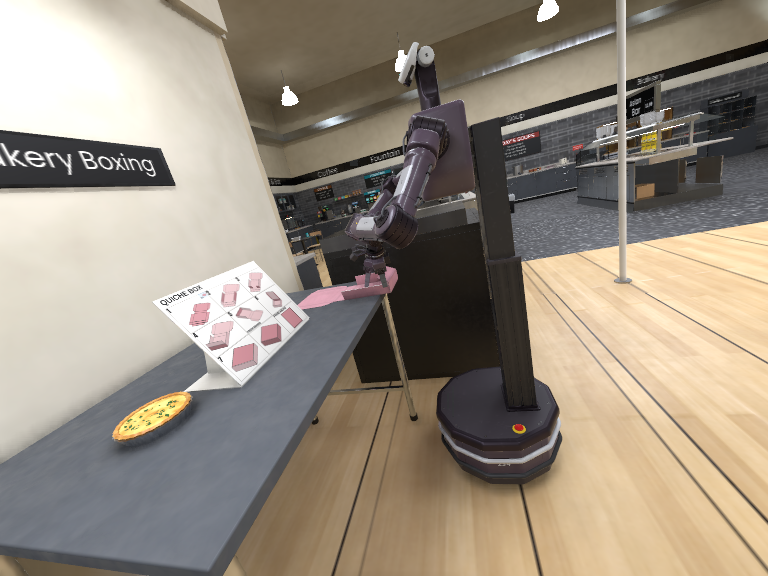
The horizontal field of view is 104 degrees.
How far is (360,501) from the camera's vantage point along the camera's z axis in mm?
1317

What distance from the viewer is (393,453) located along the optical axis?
152.1 cm

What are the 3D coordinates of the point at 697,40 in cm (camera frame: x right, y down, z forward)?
(896.0, -707.4, 854.9)

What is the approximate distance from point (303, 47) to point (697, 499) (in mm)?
10804

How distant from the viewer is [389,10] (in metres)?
7.535

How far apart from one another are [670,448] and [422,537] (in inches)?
42.02

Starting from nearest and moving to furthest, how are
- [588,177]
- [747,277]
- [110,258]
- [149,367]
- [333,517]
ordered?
[110,258], [149,367], [333,517], [747,277], [588,177]

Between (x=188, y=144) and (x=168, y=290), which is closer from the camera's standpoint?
(x=168, y=290)

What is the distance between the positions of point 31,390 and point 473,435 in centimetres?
137.6

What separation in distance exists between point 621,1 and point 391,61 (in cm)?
1003.8

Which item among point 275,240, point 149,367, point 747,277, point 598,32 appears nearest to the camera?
point 149,367

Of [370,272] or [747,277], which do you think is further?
[747,277]

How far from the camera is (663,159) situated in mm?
4953

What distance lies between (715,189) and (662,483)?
614.3 cm

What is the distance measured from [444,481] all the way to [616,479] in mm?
662

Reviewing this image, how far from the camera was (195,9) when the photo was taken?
1480 millimetres

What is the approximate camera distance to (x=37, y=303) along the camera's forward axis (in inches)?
32.06

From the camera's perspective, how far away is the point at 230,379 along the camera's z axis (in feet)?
2.707

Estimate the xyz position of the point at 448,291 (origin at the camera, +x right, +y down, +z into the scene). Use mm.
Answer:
(391, 21, 1814)

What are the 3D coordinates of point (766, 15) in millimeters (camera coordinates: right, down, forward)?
(10379, -7394, 8116)

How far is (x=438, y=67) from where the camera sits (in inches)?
395.19

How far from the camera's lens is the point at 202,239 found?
4.486ft

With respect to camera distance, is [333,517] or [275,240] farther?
[275,240]
